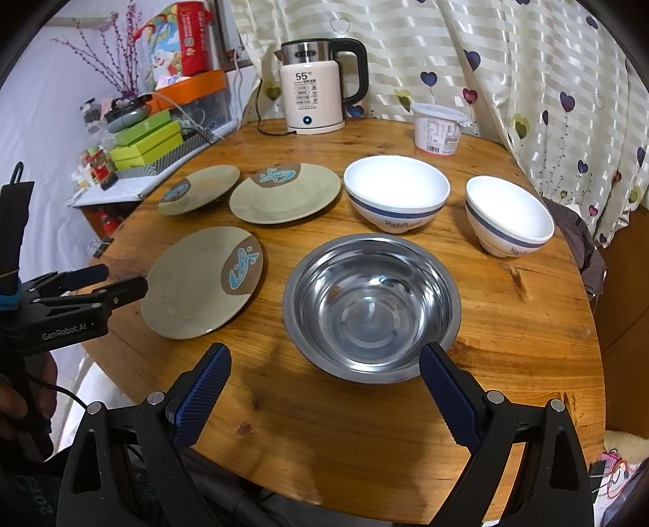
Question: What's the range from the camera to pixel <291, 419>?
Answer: Looks like 15.7 cm.

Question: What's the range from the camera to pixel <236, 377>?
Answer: Looks like 18.1 cm.

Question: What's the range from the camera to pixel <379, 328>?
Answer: Looks like 19.6 cm.

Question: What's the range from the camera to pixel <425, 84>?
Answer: Looks like 49.2 cm.

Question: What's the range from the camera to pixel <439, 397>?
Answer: Looks like 8.6 cm.

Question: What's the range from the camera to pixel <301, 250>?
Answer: Looks like 26.6 cm.

